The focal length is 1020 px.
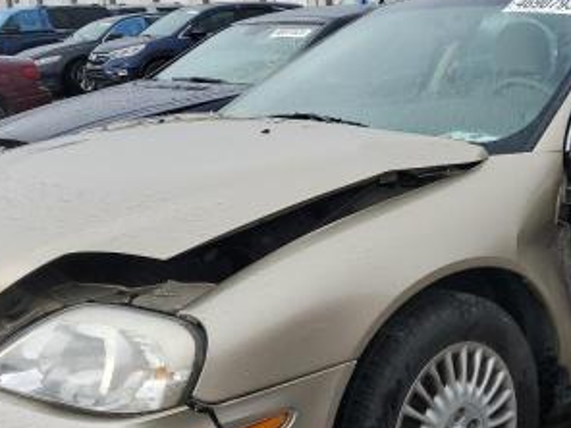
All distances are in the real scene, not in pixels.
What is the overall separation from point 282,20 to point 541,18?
210 inches

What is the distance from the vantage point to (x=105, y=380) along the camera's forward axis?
220cm

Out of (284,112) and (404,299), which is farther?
(284,112)

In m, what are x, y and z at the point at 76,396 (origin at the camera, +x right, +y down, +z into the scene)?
(-0.44, 0.39, 2.21)

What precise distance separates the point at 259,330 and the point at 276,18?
263 inches

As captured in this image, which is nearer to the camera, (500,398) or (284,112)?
(500,398)

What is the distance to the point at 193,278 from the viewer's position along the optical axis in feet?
7.87

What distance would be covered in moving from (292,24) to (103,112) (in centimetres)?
200

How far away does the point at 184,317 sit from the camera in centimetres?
223

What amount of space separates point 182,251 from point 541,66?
148 centimetres

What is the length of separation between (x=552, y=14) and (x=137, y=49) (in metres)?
10.1

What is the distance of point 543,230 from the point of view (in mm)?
2785

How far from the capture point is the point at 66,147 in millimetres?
3222

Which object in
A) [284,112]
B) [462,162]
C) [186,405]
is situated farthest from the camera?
[284,112]

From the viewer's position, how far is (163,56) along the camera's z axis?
13115 millimetres

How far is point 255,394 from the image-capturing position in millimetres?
2212

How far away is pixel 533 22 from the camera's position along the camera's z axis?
3.35 metres

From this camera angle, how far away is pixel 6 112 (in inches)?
488

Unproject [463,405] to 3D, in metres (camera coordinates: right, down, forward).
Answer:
(0.47, 0.50, 2.62)

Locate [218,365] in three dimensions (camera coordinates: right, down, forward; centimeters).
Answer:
(-14, 32, 217)

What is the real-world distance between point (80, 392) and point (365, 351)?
0.66m

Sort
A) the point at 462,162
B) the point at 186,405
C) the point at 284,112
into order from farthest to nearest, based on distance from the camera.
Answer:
the point at 284,112 > the point at 462,162 > the point at 186,405

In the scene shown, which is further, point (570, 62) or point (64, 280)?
point (570, 62)
